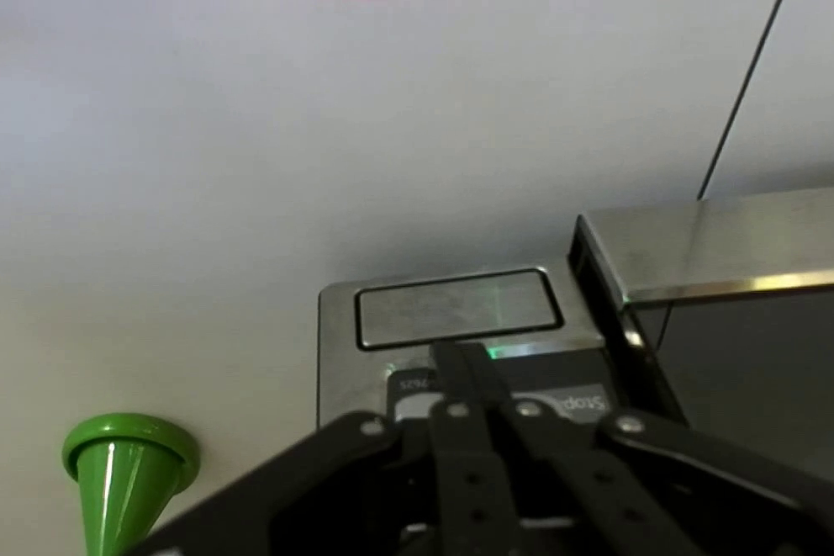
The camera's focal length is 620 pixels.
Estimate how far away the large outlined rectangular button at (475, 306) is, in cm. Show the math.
Real size ≈ 6.3 cm
Edge pixels: (355, 321), (554, 297)
Size in pixels = sqrt((554 - 355)^2 + (321 - 297)^2) = 200 px
Depth = focal length * real size / size in pixels = 620 * 6.3 / 200 = 19.5 cm
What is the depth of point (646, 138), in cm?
21.1
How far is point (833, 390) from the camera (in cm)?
15.6
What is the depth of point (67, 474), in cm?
35.5
